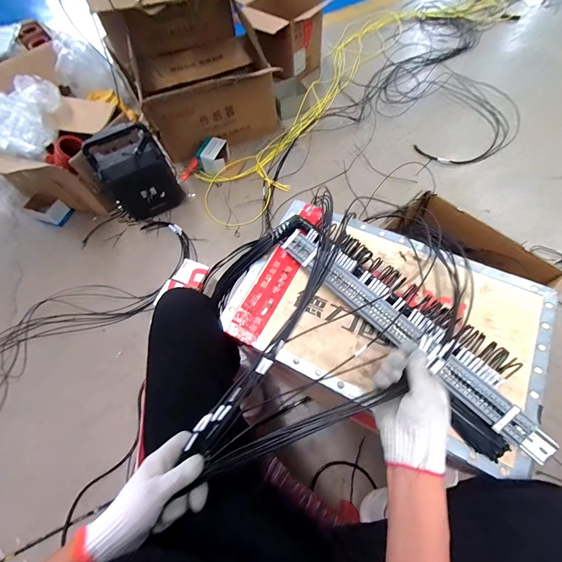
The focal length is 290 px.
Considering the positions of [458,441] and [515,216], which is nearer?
[458,441]

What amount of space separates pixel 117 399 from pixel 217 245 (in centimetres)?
60.3

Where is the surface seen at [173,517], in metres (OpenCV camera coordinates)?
(-0.121, 0.267, 0.323)

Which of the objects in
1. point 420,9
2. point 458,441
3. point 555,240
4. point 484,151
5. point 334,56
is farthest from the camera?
point 420,9

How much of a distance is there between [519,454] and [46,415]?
1.14 metres

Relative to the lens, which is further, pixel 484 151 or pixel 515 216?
pixel 484 151

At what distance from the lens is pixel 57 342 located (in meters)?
0.96

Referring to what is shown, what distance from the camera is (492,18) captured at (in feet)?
6.01

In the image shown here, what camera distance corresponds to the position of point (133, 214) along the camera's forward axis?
1.18 m

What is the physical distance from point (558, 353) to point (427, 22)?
2.12 meters

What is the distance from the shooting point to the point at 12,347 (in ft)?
3.14

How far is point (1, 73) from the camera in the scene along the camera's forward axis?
1.33 meters

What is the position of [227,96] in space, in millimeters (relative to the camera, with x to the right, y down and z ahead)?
(-219, -756, 1172)

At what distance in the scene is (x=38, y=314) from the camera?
96.9 centimetres

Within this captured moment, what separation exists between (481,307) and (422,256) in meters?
0.13

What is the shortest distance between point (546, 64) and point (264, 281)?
6.952 ft

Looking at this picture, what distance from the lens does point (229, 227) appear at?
1129 millimetres

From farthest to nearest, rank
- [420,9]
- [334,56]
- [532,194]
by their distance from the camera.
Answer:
[420,9] > [334,56] > [532,194]

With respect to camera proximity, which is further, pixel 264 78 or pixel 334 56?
pixel 334 56

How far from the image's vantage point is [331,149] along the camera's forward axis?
129.0 cm

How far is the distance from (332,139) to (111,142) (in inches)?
35.36

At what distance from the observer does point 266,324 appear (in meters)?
0.52

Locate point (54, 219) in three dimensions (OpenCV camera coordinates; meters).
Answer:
(-0.934, -0.256, 1.184)
